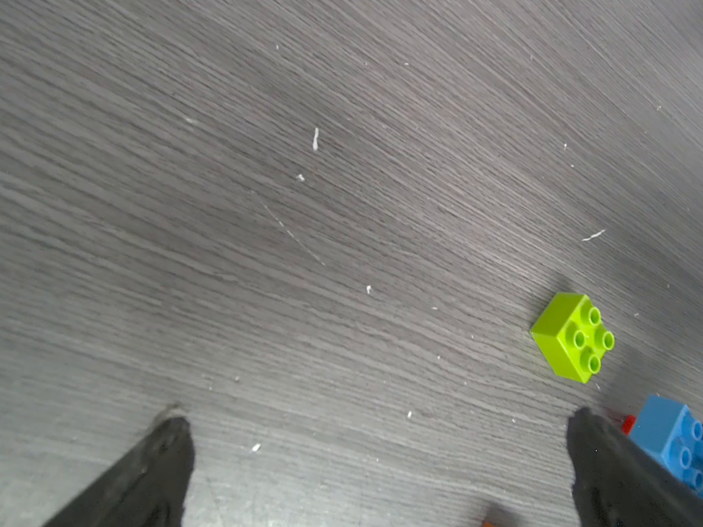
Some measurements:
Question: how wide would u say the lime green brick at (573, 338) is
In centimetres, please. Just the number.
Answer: 3.4

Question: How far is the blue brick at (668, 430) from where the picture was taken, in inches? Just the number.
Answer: 7.9

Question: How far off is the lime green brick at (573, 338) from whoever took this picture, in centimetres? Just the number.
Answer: 20.0

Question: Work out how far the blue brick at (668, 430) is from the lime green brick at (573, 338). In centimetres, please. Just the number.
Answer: 6.6

